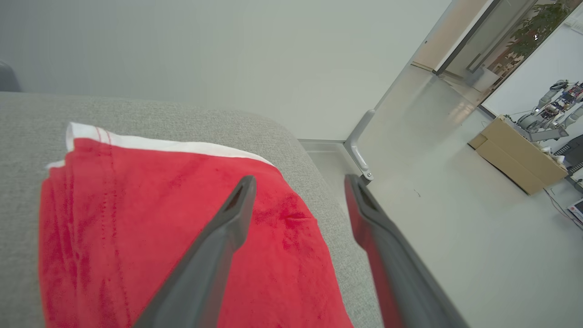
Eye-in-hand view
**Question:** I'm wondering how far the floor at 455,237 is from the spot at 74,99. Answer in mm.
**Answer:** A straight line from the spot at 74,99 to the floor at 455,237 would be 1344 mm long.

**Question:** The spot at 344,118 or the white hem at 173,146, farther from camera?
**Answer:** Between the spot at 344,118 and the white hem at 173,146, the more distant from the lens is the spot at 344,118.

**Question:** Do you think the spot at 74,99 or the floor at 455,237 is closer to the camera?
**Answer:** From the camera's viewpoint, the closer of the spot at 74,99 and the floor at 455,237 is the spot at 74,99.

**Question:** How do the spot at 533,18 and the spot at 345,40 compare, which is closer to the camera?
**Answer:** Checking the spot at 533,18 against the spot at 345,40, the one with less depth is the spot at 345,40.

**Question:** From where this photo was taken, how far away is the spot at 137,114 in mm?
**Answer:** The distance from the camera to the spot at 137,114 is 231 mm.

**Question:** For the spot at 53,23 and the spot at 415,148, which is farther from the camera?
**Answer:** Between the spot at 53,23 and the spot at 415,148, the one lying at greater depth is the spot at 415,148.

